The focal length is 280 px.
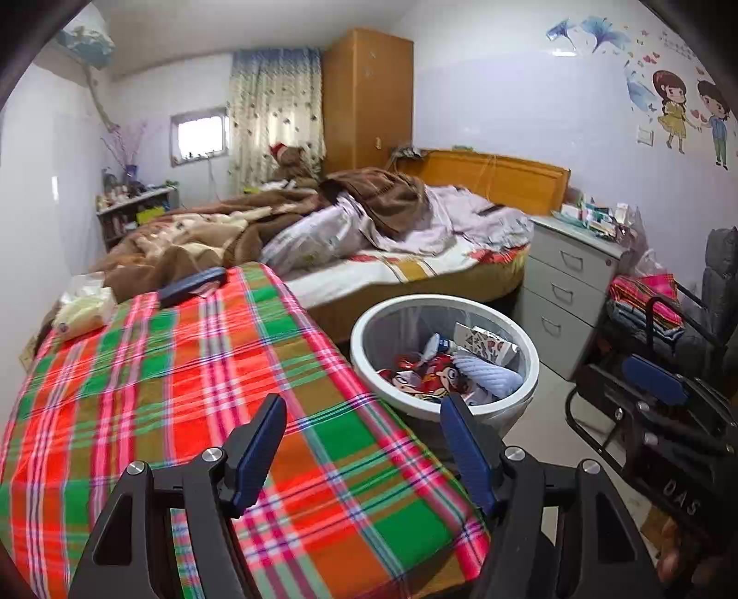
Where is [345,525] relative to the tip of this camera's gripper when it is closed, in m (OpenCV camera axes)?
(-0.014, 0.109, 0.033)

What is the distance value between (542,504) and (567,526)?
0.018 metres

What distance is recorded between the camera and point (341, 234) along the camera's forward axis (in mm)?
862

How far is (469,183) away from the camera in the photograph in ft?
5.015

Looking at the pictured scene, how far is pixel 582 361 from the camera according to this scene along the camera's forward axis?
89.0 centimetres

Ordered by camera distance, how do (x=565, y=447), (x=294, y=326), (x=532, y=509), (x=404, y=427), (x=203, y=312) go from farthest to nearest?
(x=565, y=447), (x=203, y=312), (x=294, y=326), (x=404, y=427), (x=532, y=509)

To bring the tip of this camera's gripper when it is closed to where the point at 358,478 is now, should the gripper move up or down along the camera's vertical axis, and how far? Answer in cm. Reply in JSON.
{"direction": "down", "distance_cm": 8.6}

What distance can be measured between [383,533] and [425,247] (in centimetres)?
93.2

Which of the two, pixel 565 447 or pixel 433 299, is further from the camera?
pixel 565 447

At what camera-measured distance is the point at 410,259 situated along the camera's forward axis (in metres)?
0.918

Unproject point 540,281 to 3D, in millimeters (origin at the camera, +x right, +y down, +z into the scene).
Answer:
(690, -162, 958)

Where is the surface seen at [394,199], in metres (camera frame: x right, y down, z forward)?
(0.118, -0.505, 1.077)

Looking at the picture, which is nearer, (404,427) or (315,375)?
(404,427)

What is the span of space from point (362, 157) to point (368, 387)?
83.96 inches

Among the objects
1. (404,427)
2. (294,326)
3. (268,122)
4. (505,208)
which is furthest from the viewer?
(268,122)

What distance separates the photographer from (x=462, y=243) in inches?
42.77

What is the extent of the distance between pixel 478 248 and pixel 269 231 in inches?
30.19

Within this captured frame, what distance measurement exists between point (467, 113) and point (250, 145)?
1.877m

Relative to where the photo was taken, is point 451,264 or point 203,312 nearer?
point 203,312

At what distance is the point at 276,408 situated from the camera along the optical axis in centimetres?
10.5

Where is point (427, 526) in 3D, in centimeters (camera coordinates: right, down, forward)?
(4.5, 14.6, 16.1)

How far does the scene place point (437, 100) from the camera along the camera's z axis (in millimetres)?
1606

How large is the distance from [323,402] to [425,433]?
10.5cm

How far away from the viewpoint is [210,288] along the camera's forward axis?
0.459 metres

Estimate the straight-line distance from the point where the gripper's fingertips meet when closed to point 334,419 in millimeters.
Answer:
133

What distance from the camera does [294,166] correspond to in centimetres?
232.1

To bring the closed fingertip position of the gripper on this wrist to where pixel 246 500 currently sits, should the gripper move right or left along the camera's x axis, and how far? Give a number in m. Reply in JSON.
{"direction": "left", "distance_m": 0.035}
